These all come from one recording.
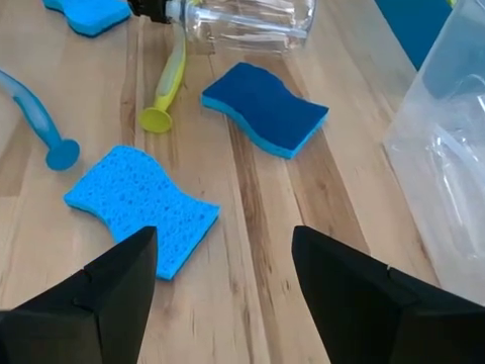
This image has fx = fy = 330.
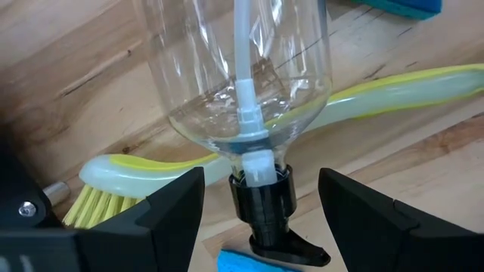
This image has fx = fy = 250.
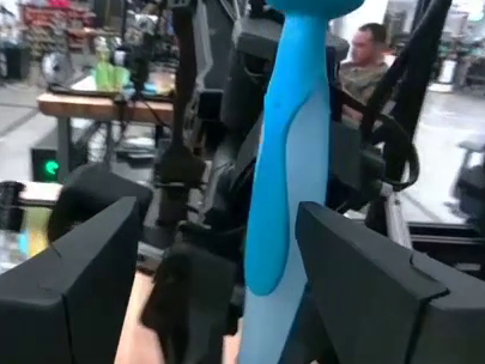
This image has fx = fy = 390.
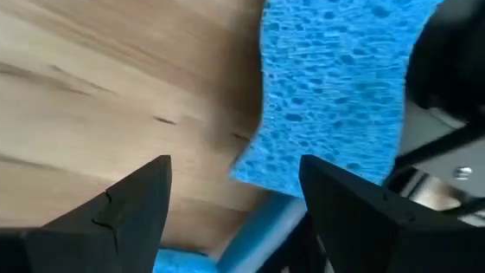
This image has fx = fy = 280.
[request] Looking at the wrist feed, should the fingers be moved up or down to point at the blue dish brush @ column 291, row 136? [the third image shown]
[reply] up
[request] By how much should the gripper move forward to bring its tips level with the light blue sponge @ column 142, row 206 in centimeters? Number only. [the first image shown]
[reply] 12.6
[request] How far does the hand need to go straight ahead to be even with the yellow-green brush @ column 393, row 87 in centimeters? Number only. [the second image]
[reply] 1.1
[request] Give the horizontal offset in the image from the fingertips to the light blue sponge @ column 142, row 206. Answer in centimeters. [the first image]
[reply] 5.3 to the left
